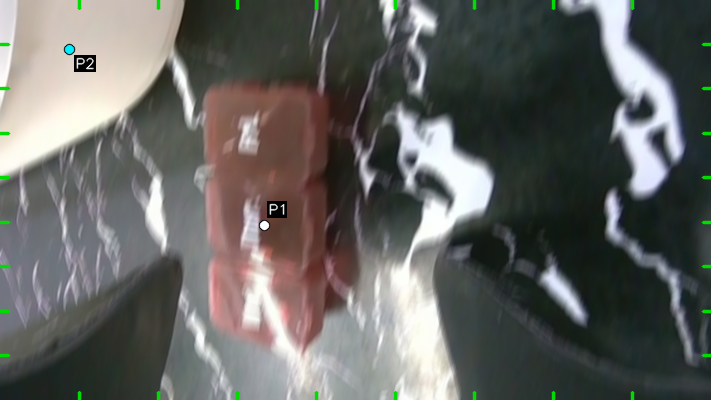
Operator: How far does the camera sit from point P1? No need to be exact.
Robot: About 15cm from the camera.
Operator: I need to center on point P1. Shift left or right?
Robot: Should be left.
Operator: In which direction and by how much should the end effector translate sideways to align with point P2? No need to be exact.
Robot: It's 6cm left.
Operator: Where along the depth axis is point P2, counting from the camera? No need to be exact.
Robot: The camera is 13cm from point P2.
